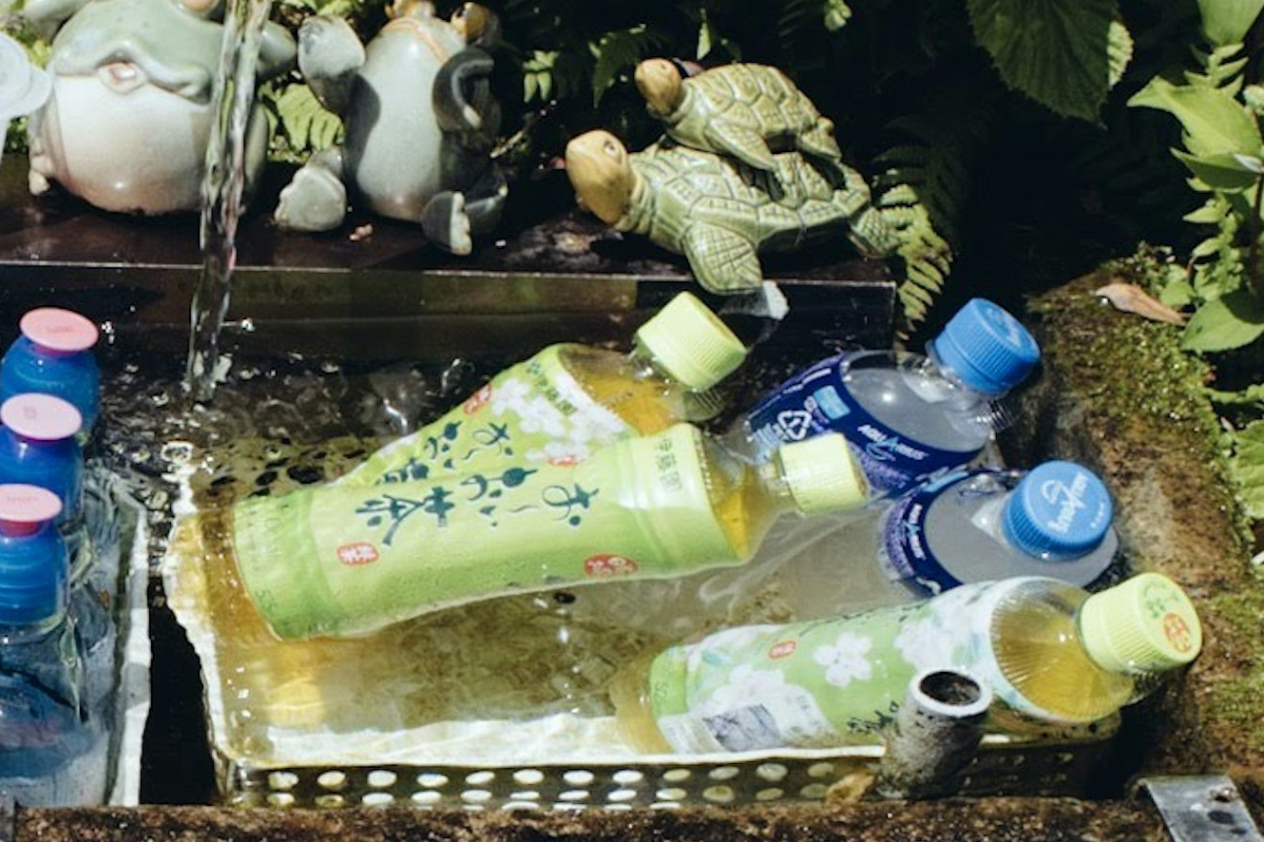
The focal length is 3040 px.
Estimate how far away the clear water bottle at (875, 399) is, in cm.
260.7
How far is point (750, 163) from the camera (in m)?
2.77
